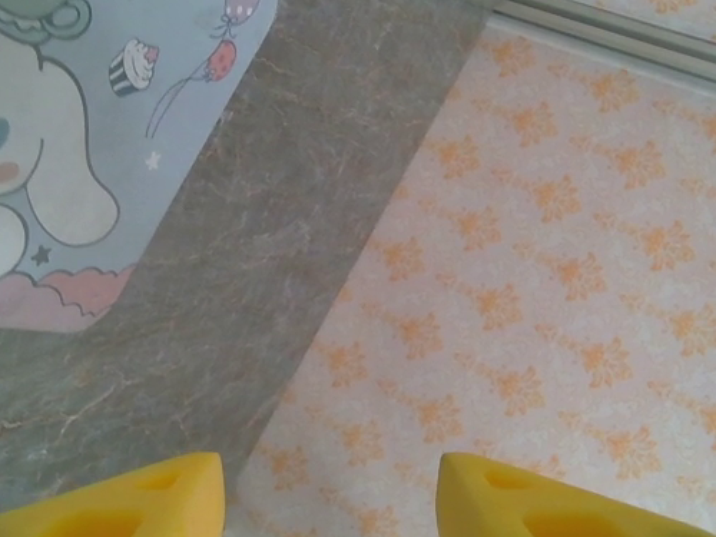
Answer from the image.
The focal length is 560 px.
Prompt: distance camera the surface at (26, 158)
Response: The surface at (26, 158) sits about 0.126 m away.

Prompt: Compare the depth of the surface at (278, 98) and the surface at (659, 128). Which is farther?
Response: That's the surface at (659, 128).

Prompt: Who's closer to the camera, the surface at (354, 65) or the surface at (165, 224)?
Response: That would be the surface at (165, 224).

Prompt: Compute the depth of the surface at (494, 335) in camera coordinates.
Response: Looks like 0.645 m.

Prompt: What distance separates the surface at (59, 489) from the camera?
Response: The camera is 0.328 m from the surface at (59, 489).

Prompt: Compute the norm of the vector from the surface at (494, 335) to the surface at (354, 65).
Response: Estimated: 0.358 m.

